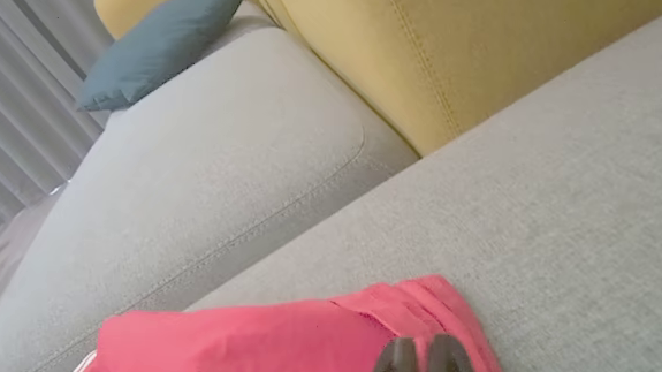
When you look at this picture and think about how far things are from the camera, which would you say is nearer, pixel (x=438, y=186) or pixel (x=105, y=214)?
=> pixel (x=438, y=186)
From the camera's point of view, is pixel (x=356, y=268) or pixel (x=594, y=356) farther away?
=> pixel (x=356, y=268)
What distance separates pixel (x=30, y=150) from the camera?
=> 365.3 cm
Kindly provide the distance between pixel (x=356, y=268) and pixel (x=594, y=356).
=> 14.1 cm
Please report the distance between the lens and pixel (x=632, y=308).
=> 16.8 cm
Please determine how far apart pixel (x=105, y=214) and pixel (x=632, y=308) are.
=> 67.4 cm
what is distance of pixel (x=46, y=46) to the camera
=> 350.7 cm
